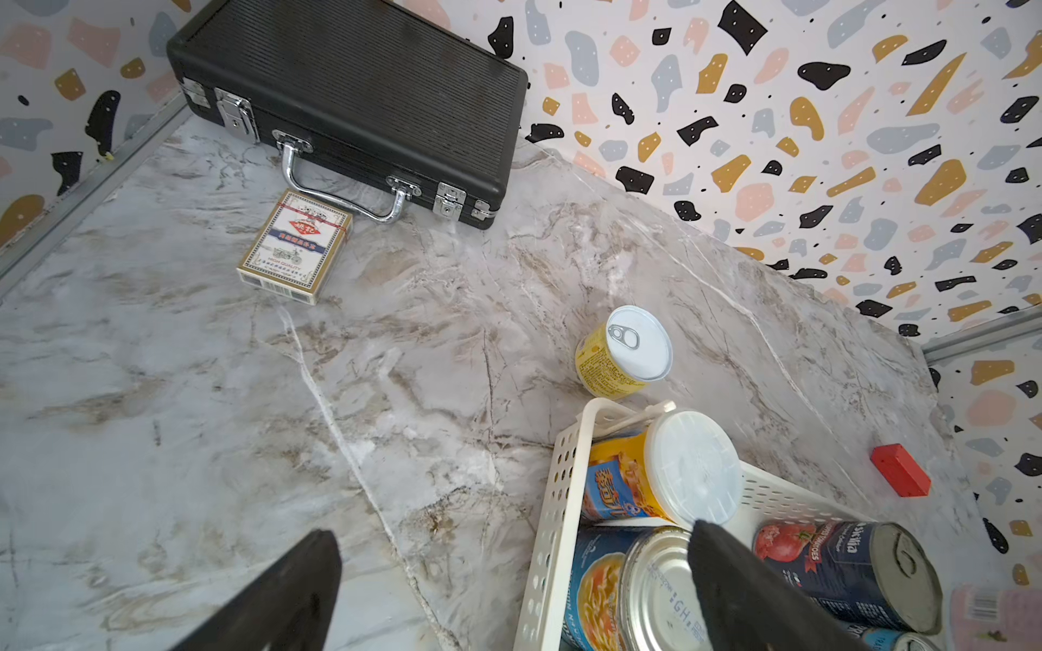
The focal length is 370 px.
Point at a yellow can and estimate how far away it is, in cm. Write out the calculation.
Pixel: (624, 356)
Opposite edges: (578, 375), (664, 330)
Apparent span = √((664 − 578)² + (375 − 330)²) = 97 px
Actual span ≈ 9.5 cm
Distance from the camera = focal length × actual span / apparent span = 370 × 9.5 / 97 = 36.2 cm
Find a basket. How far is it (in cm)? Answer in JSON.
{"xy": [772, 498], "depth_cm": 33.9}
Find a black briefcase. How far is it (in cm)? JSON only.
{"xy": [342, 82], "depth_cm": 34.4}
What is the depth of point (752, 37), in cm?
39.4
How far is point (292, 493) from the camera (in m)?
0.26
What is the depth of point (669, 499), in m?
0.20
